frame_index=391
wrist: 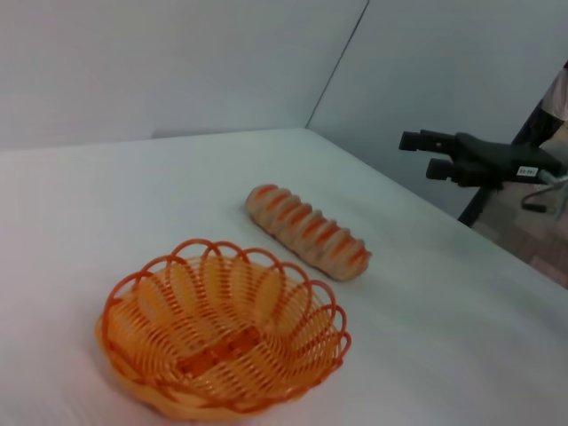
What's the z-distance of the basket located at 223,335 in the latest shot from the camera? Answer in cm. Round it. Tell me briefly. Somewhere near 37cm.
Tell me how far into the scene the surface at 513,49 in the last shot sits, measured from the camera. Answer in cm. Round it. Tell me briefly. The surface at 513,49 in the last shot sits about 82cm away.
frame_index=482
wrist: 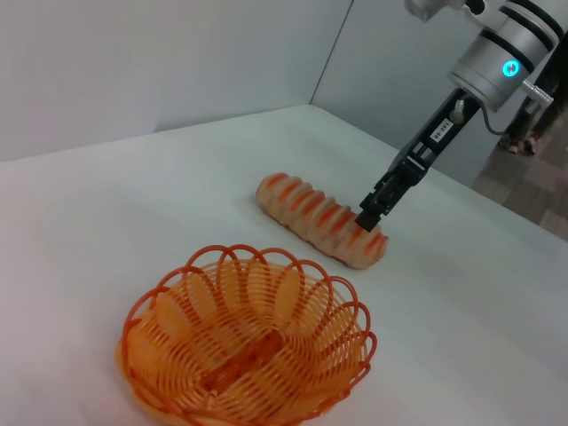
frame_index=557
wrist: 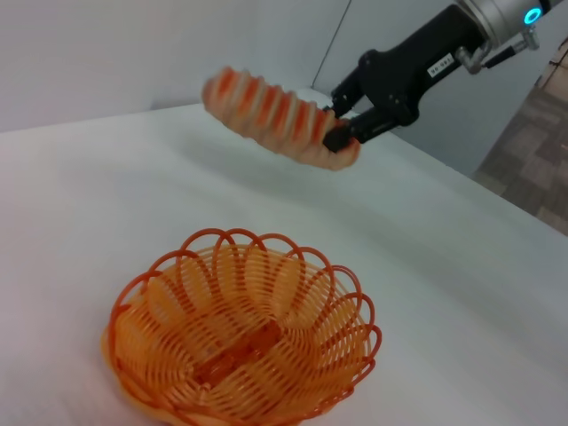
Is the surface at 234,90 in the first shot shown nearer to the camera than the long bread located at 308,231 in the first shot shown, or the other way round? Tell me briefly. Looks like the long bread located at 308,231 in the first shot shown.
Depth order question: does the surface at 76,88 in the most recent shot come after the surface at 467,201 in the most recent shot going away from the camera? no
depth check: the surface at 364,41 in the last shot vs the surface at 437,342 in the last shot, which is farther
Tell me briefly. Probably the surface at 364,41 in the last shot.
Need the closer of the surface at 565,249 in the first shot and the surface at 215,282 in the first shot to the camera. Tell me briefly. Going with the surface at 215,282 in the first shot.
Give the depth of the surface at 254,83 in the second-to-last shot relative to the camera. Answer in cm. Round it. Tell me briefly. I'd estimate 73cm.
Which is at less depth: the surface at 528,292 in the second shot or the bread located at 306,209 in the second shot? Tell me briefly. Going with the bread located at 306,209 in the second shot.
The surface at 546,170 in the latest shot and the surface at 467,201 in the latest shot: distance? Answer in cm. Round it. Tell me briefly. That's roughly 326cm.
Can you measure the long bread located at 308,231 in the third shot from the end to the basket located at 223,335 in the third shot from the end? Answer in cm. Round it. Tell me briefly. About 18cm, straight-line.
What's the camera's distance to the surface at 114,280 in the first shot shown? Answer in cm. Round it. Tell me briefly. I'd say 39cm.
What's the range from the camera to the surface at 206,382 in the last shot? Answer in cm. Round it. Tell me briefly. That's 30cm.
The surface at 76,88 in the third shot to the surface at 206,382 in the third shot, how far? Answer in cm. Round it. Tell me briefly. About 31cm, straight-line.
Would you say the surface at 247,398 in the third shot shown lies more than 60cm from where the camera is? no
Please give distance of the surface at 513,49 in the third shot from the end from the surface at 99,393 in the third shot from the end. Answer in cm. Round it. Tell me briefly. Looks like 76cm.
